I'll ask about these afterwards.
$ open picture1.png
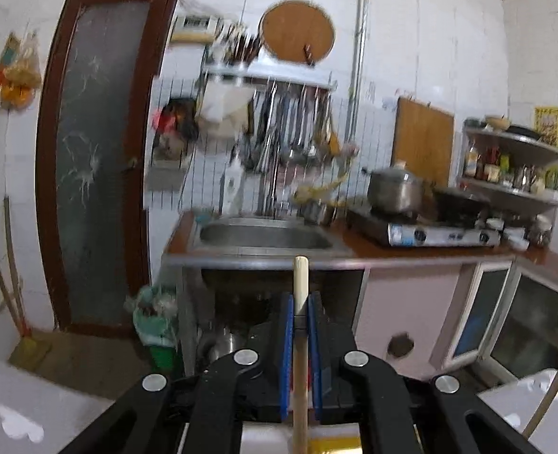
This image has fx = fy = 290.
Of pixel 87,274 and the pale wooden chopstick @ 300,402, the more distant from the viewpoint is pixel 87,274.
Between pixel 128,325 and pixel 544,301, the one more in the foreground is pixel 544,301.
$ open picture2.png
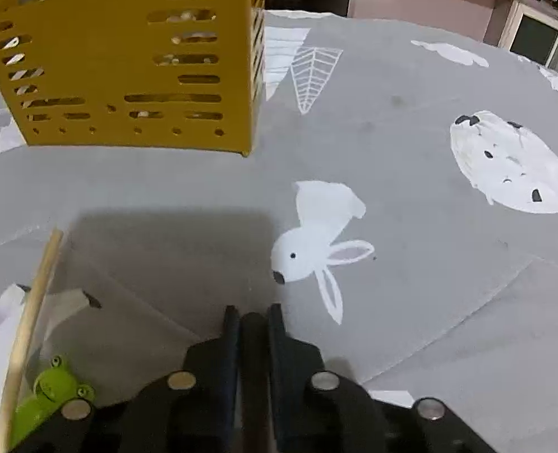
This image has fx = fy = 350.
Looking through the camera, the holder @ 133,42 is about 0.13 m away.
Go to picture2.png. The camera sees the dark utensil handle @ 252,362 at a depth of 0.12 m.
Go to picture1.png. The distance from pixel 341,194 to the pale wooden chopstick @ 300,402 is 1.36 m.
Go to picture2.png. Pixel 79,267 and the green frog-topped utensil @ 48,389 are 0.06 m apart.
